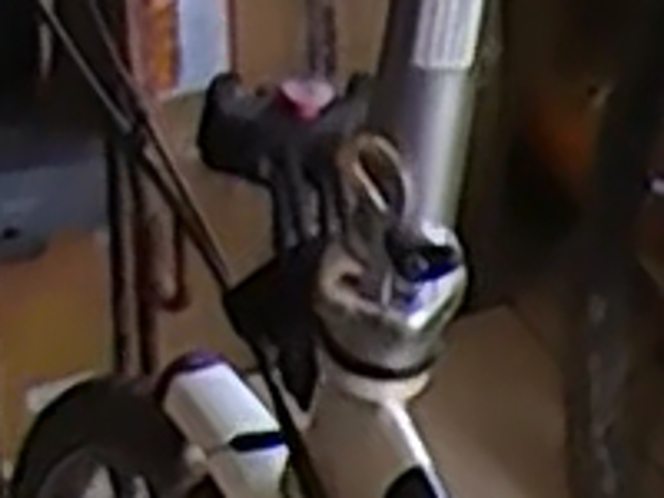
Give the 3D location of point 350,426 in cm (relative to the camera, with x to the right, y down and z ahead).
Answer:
(0.7, 7.3, 79.7)

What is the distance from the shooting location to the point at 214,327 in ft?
3.309

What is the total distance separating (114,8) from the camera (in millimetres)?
1750

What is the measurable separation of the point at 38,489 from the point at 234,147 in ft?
1.065

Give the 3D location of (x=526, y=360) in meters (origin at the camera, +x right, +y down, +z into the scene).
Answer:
(0.193, 0.110, 1.934)

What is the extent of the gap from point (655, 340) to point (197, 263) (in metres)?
0.952

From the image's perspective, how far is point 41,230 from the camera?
1.690 metres

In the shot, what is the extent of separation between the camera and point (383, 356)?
76.5 cm

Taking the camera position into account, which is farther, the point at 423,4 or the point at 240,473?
the point at 240,473

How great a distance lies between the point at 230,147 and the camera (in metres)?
0.858

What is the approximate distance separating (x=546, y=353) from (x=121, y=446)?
0.893 meters

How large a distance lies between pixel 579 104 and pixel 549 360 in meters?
0.319

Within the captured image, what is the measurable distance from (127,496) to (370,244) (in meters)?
0.400

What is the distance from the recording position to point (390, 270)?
29.20 inches

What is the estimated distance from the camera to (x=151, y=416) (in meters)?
1.043

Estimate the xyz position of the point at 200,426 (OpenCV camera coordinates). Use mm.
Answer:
(-66, 88, 967)

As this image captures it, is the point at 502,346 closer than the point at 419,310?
No

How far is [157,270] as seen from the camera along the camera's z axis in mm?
1001

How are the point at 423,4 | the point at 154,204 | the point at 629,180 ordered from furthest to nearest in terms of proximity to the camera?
the point at 629,180
the point at 154,204
the point at 423,4

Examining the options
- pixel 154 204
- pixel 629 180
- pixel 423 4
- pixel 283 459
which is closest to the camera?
pixel 423 4

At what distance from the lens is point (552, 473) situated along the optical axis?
175.4cm

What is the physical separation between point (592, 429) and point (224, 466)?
0.885m
